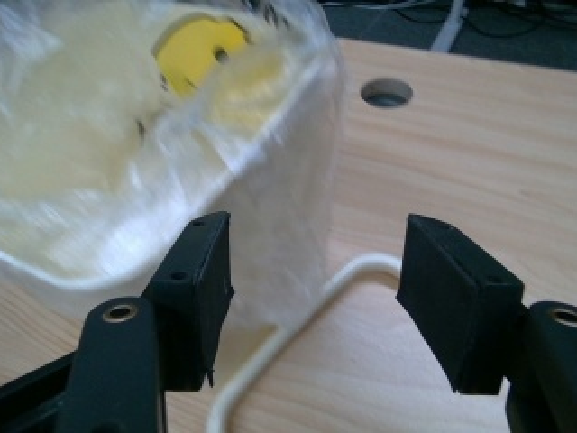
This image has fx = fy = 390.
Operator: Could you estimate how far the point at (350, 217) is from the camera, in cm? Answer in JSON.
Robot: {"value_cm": 29.4}
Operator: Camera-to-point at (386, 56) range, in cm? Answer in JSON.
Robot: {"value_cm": 42.2}
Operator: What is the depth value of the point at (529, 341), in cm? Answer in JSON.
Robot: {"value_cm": 6.6}
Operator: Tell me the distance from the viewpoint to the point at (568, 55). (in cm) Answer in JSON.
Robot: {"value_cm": 147.8}
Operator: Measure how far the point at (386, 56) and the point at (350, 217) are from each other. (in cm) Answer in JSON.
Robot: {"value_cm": 22.3}
